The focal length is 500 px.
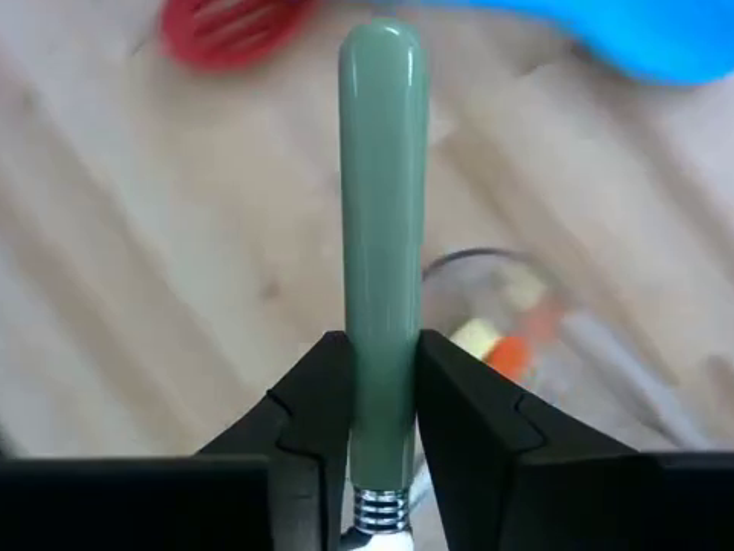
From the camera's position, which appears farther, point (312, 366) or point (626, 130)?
point (626, 130)

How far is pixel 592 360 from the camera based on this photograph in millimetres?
282

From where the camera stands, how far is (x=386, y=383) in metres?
0.098

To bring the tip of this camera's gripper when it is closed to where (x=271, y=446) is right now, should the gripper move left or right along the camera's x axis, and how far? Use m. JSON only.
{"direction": "left", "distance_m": 0.018}

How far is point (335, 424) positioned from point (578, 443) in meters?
0.032

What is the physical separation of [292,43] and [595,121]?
171 mm

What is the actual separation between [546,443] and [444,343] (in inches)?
1.52

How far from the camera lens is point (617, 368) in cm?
28.2

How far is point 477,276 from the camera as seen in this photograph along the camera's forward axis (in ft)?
0.920

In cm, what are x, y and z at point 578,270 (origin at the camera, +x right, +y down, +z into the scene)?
(11.7, -0.3, 27.9)

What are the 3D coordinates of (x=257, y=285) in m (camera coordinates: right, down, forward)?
(-0.063, 0.006, 0.284)

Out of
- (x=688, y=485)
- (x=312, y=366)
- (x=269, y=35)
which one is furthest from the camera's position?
(x=269, y=35)

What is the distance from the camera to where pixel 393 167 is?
8.9 centimetres

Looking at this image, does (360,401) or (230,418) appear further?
(230,418)

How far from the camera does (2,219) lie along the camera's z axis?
28.1 cm

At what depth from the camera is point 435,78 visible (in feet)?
0.899

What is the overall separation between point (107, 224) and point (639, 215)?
29.9 cm

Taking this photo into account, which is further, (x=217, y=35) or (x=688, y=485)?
(x=217, y=35)

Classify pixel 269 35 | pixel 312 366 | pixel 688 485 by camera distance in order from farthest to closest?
pixel 269 35 > pixel 312 366 > pixel 688 485

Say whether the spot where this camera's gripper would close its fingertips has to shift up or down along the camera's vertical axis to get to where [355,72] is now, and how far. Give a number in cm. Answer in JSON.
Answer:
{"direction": "up", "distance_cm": 5.3}

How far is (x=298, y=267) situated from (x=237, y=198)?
2.05 inches

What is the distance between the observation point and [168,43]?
0.266m

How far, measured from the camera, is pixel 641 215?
0.908ft

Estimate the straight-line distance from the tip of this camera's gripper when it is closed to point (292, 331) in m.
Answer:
0.183

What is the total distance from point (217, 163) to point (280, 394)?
0.756 feet

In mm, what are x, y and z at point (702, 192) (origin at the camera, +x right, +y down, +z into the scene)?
(182, -45, 275)

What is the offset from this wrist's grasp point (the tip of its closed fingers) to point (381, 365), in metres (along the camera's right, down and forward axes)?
(-0.003, -0.001, -0.012)
